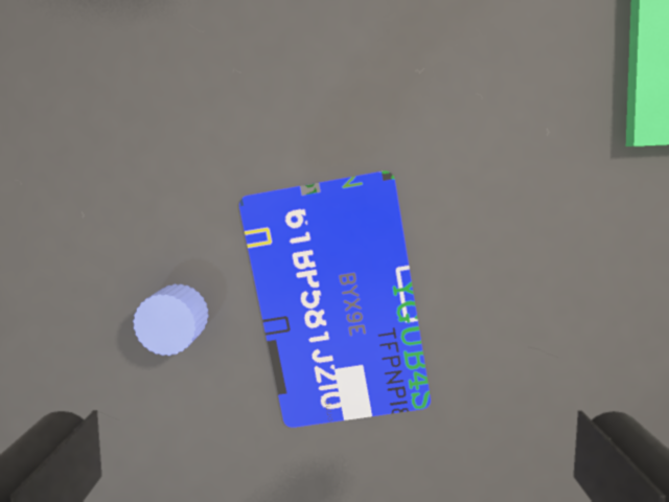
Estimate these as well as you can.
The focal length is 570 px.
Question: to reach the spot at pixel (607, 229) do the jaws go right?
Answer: Yes

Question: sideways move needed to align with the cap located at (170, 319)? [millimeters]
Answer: Left by 55 millimeters

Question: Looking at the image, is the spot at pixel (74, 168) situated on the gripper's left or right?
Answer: Left

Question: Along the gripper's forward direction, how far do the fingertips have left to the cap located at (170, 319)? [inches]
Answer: 2.8 inches

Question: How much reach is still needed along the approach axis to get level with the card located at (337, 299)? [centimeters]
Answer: 8.3 centimeters

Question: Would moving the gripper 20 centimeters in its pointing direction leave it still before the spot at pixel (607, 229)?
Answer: No

